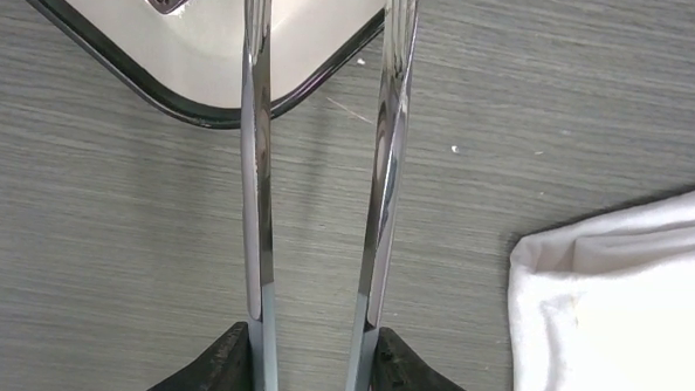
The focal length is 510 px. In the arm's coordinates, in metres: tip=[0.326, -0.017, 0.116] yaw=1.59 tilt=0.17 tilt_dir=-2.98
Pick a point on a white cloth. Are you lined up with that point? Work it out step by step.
White cloth: pixel (660, 292)
Spot straight below the gripper: (317, 163)
Error right in the image ≈ 0.162 m
Error up in the image ≈ -0.050 m
Image right, in the arm's axes = (cos(yaw), sin(yaw)) = (cos(1.59), sin(1.59)) = (-0.019, 1.000)
Image up, in the arm's axes = (-sin(yaw), cos(yaw)) = (-1.000, -0.019)
Move = error right * image right + error up * image up = 0.162 * (-0.019, 1.000) + (-0.050) * (-1.000, -0.019) = (0.047, 0.163) m
Target = tip + move = (0.326, -0.017) + (0.047, 0.163) = (0.373, 0.146) m
Distance to move = sqrt(0.047^2 + 0.163^2) = 0.170 m
Lined up (within 0.02 m)? 0.170 >= 0.02, so no
